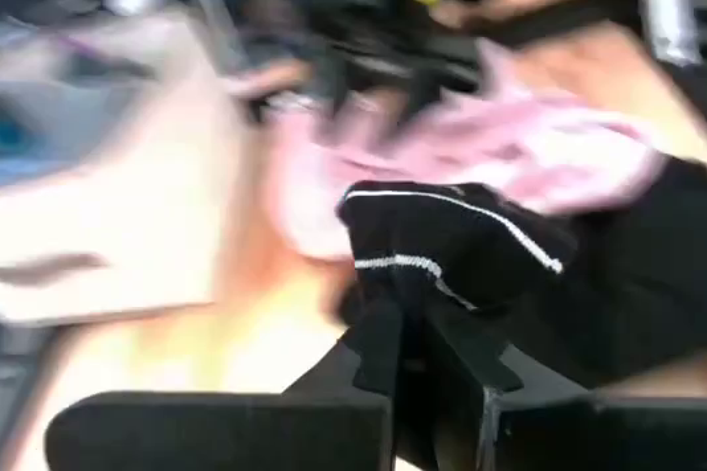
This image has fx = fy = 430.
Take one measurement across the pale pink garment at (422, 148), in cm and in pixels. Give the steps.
Actual span: about 34.8 cm
Endpoints: (270, 177), (612, 112)
Span in the image = sqrt((612 - 270)^2 + (177 - 112)^2) = 348 px
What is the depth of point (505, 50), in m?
0.562
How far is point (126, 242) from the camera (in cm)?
39.3
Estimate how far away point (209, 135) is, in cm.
51.3
